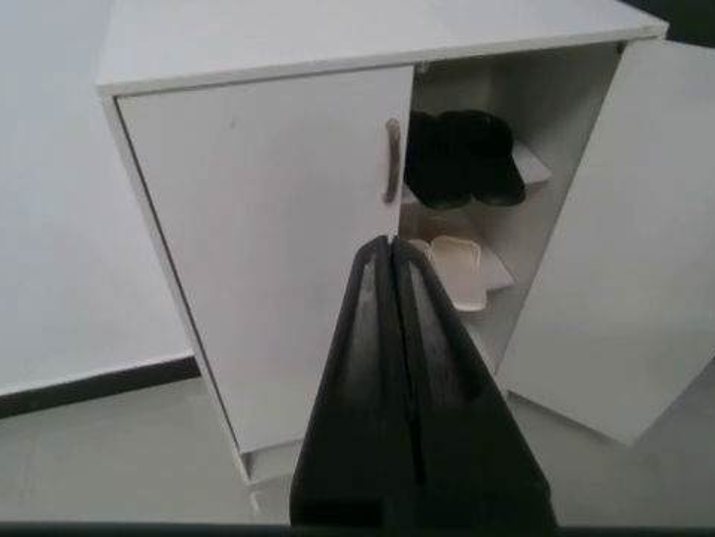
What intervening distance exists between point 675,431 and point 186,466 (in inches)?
37.58

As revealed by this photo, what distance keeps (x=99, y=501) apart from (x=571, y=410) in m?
0.82

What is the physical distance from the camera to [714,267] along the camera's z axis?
1.828ft

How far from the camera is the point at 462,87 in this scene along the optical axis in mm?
741

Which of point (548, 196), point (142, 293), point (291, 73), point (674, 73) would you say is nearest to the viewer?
point (291, 73)

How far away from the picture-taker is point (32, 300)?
777 mm

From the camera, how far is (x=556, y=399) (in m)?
0.81

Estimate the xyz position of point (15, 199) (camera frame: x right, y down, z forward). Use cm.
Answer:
(-46.3, -9.4, 65.6)

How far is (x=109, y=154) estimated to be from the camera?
64.8cm

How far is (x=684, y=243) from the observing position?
556mm

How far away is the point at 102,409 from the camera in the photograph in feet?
3.12

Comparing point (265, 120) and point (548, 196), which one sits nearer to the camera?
point (265, 120)

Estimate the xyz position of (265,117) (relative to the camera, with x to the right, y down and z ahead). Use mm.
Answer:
(-73, -119, 387)

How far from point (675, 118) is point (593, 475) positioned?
70.0cm

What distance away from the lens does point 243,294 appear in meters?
0.51

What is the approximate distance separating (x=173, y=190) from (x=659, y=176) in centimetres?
48.7

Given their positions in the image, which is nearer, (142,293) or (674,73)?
(674,73)

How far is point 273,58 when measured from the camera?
0.37 meters

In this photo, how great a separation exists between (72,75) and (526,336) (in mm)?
703

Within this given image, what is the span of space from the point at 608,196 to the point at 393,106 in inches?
11.80

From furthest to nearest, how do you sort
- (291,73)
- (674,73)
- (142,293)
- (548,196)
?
(142,293)
(548,196)
(674,73)
(291,73)

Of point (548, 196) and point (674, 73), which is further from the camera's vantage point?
point (548, 196)

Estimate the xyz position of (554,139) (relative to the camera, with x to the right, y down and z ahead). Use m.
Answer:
(0.245, -0.160, 0.618)
